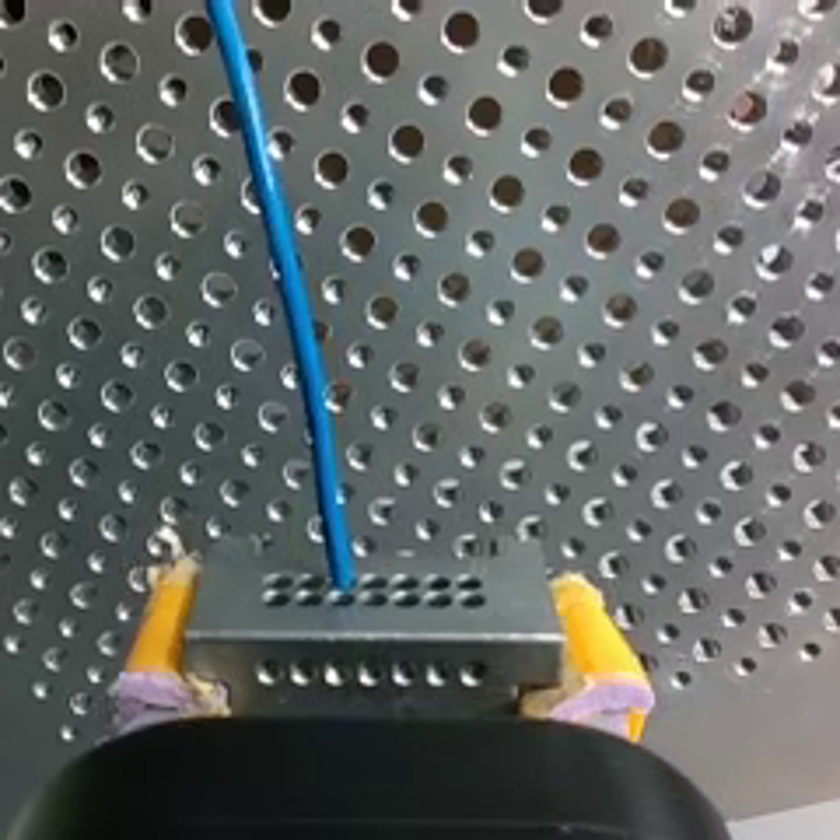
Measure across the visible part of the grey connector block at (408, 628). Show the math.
Actual span ≈ 4.3 cm
Edges: (187, 625), (561, 631)
Span in the image = √((561 - 187)² + (631 - 625)²) = 374 px
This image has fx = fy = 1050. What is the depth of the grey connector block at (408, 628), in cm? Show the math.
Distance from the camera = focal length × actual span / span in the image = 1050 × 4.3 / 374 = 12.1 cm
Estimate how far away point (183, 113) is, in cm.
26.1
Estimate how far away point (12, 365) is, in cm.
29.5
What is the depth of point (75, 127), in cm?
26.4
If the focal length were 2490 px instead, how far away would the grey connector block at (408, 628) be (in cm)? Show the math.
Distance from the camera = focal length × actual span / span in the image = 2490 × 4.3 / 374 = 28.6 cm
